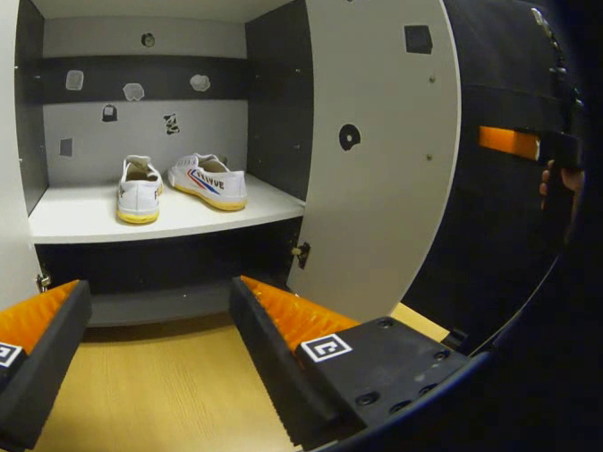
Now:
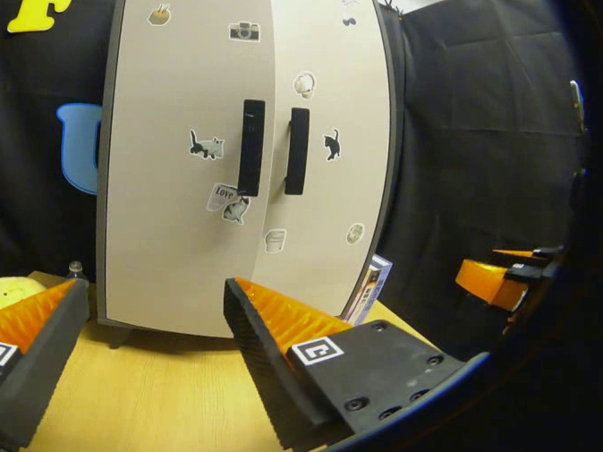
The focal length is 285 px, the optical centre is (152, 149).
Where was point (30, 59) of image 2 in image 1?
out of view
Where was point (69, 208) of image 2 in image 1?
out of view
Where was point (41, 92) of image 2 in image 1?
out of view
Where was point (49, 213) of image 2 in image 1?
out of view
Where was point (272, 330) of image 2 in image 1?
on the gripper
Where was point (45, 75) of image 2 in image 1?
out of view
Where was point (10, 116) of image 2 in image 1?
out of view
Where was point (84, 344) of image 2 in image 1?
hidden
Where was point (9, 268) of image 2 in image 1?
out of view
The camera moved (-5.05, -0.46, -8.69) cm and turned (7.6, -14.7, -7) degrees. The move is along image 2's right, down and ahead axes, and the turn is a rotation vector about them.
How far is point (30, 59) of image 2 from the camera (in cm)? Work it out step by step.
In image 1: out of view, so can't triangulate
Depth ≈ 84.2 cm
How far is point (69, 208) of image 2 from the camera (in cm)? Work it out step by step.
In image 1: out of view, so can't triangulate
Depth ≈ 84.5 cm
